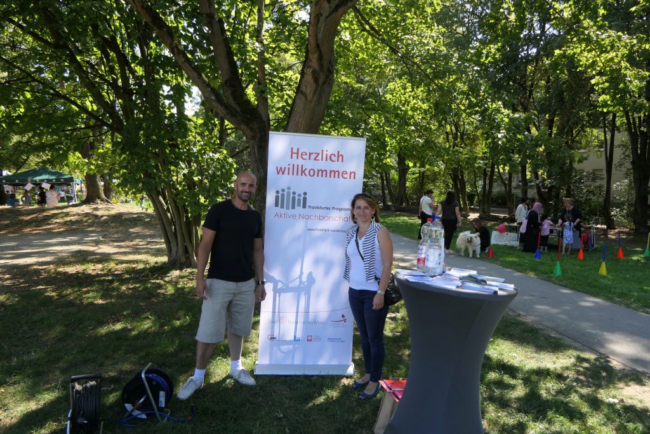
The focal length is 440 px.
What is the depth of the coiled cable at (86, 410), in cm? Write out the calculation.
Edge pixels: (87, 381), (87, 433)
Real size ≈ 40.4 cm
Size in the image = 433 - 381 = 52 px
Depth = focal length * real size / size in the image = 440 * 40.4 / 52 = 341.8 cm
